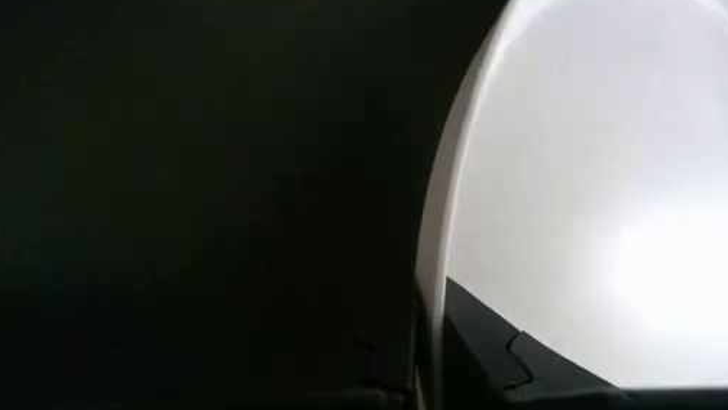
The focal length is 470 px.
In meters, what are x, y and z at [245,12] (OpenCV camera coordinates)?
(-0.045, -0.073, 0.184)

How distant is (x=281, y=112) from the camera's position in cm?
18.5

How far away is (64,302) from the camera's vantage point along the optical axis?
13.6 cm

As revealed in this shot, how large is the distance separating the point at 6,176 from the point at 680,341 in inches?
8.89

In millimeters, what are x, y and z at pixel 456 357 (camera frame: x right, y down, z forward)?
(14, 23, 71)

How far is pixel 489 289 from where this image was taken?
121mm

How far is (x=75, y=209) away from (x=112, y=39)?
0.056 m

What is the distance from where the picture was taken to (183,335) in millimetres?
151

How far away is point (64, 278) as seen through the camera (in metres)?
0.137

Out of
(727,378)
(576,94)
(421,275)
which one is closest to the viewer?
(421,275)

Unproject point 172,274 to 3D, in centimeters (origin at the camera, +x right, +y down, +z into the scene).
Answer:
(-6.1, 2.2, 15.3)

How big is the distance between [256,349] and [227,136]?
7.6 centimetres

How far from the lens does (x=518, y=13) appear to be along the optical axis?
0.127 m

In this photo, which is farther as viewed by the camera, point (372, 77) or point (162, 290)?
point (372, 77)

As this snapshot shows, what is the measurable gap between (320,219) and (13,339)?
10.1cm

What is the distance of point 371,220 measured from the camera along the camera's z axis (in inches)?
7.81

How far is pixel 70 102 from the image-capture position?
0.480 feet

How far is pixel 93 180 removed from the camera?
14.6cm

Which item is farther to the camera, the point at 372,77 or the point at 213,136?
the point at 372,77

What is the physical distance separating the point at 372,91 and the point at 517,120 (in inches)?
3.69

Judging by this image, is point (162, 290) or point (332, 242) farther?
point (332, 242)

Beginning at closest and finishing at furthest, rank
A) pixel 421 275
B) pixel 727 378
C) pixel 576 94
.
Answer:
1. pixel 421 275
2. pixel 576 94
3. pixel 727 378

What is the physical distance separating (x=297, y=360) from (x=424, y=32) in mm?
165
